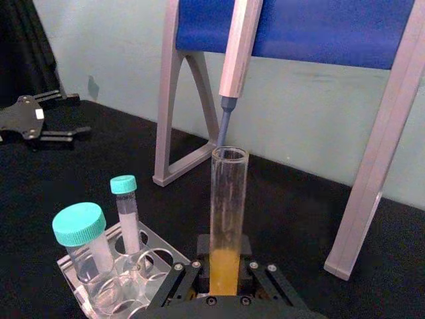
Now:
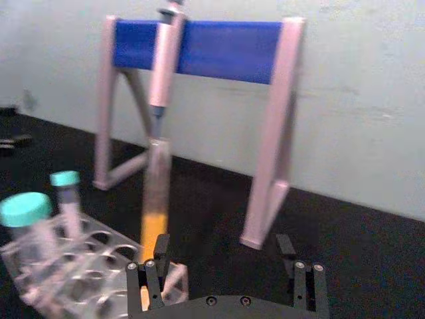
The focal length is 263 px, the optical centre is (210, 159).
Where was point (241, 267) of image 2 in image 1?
[326, 303]
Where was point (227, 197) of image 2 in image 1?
[302, 205]
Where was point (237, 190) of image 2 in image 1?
[313, 196]
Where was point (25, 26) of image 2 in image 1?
[90, 12]
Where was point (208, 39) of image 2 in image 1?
[298, 10]
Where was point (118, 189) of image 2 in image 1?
[178, 186]
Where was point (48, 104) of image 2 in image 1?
[111, 90]
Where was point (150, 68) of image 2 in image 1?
[218, 51]
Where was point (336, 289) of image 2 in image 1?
out of view
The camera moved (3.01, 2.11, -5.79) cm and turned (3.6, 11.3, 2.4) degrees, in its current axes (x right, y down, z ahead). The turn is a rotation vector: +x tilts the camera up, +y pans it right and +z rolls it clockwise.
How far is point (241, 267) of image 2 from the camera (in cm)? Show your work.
Same point in image 1: (326, 303)
Lens distortion: small
Corrected for the turn = (326, 303) rotated by (-3.6, -11.3, -2.4) degrees = (277, 311)
Parallax in y = 311 − 267 = 44 px
Pixels from centre = 311 − 159 = 152 px
Depth = (focal length × move down − pixels from centre × move ahead) / parallax = (263 × 2.11 − 152 × (-5.79)) / 44 = (554.93 − (-880.08)) / 44 = 1435.01 / 44 = 32.6 cm
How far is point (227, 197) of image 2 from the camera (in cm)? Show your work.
Same point in image 1: (302, 205)
Lens distortion: small
Corrected for the turn = (302, 205) rotated by (-3.6, -11.3, -2.4) degrees = (250, 217)
Parallax in x = 250 − 227 = 23 px
Pixels from centre = 250 − 210 = 40 px
Depth = (focal length × move right − pixels from centre × move ahead) / parallax = (263 × 3.01 − 40 × (-5.79)) / 23 = (791.63 − (-231.6)) / 23 = 1023.23 / 23 = 44.5 cm
